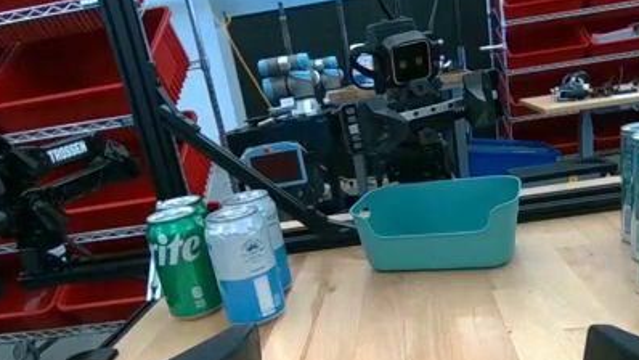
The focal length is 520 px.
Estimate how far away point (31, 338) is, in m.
1.95
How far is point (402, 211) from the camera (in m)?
0.72
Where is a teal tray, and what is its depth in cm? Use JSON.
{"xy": [447, 208], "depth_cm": 70.5}
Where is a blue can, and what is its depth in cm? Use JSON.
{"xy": [254, 198], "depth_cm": 58.3}
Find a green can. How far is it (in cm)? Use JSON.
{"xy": [175, 227], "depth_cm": 56.1}
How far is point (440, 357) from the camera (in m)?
0.45
